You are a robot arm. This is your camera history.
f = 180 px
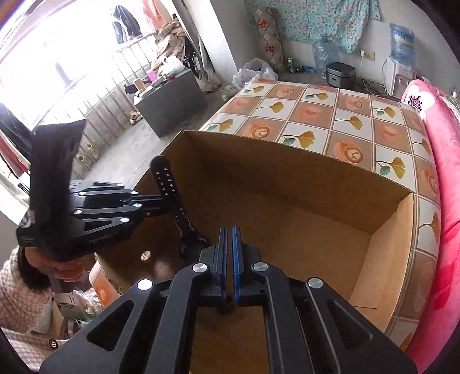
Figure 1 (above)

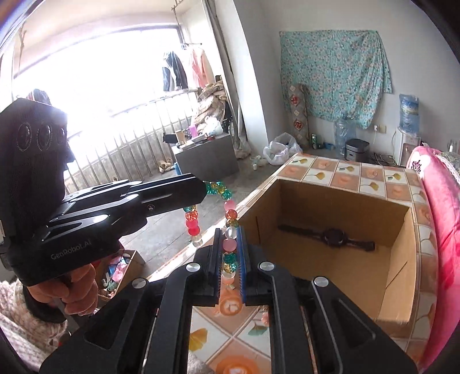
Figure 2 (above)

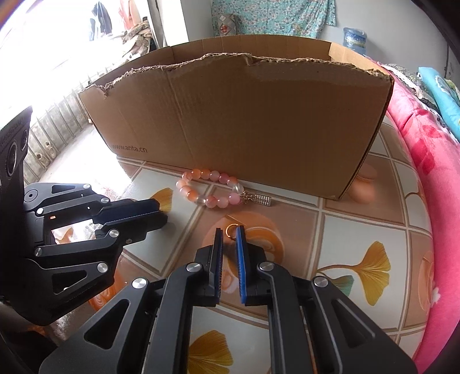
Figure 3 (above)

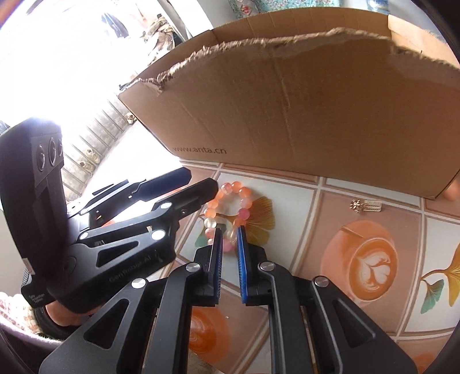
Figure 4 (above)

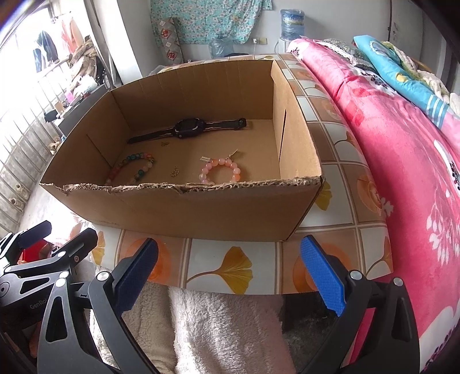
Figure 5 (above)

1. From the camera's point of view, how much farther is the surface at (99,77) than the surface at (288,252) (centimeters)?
111.1 cm
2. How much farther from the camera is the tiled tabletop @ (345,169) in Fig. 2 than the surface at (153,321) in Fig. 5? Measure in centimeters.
38.5 cm
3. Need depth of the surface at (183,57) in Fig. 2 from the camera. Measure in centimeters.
195.4 cm
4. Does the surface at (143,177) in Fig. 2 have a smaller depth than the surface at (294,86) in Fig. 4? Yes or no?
No
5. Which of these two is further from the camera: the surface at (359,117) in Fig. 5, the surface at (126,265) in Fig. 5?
The surface at (359,117) in Fig. 5
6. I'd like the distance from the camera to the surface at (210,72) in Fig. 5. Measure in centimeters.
23.1 cm
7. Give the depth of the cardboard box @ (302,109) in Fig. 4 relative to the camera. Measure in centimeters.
8.4 cm
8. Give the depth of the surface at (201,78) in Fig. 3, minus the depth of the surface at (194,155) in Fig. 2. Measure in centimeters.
-148.1 cm
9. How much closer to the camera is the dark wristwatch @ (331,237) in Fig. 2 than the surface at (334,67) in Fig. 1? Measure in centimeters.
69.7 cm
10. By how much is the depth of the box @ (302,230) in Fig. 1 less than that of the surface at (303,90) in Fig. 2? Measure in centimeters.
152.5 cm
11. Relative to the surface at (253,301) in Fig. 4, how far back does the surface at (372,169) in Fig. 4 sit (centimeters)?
2.6 cm
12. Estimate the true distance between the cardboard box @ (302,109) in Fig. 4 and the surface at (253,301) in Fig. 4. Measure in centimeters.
10.0 cm
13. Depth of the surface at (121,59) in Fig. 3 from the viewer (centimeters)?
128.5 cm
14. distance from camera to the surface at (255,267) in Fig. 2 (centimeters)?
8.2 cm
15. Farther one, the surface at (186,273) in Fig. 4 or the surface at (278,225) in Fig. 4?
The surface at (278,225) in Fig. 4
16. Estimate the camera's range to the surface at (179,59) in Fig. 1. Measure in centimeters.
128.4 cm
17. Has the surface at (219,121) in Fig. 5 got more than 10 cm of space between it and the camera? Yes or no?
Yes
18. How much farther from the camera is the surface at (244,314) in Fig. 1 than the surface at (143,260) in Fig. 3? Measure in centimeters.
6.0 cm
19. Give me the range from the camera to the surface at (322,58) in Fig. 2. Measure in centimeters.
135.6 cm
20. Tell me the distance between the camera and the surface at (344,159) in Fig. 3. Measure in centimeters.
10.3 cm
